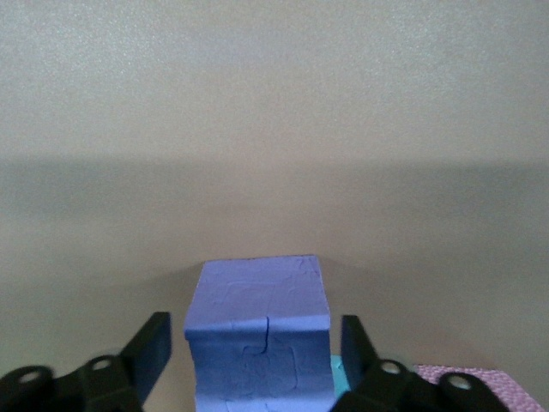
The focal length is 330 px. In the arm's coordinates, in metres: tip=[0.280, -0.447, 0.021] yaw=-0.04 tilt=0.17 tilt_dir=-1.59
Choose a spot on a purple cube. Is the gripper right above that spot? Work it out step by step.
Purple cube: at (257, 331)
Going straight down, the gripper lands at: (256, 335)
Gap right in the picture: about 0.003 m
Gap up in the picture: about 0.021 m
Picture right, in the arm's axes = (cos(yaw), sin(yaw)) = (cos(-0.04), sin(-0.04)) = (0.999, -0.040)
Picture up, in the arm's axes = (-sin(yaw), cos(yaw)) = (0.040, 0.999)
Move = gap right * picture right + gap up * picture up = 0.003 * (0.999, -0.040) + 0.021 * (0.040, 0.999) = (0.004, 0.021) m
New position = tip + move = (0.280, -0.447) + (0.004, 0.021) = (0.284, -0.426) m
Distance to move = sqrt(0.004^2 + 0.021^2) = 0.021 m
Lined up (within 0.02 m)? 0.021 >= 0.02, so no
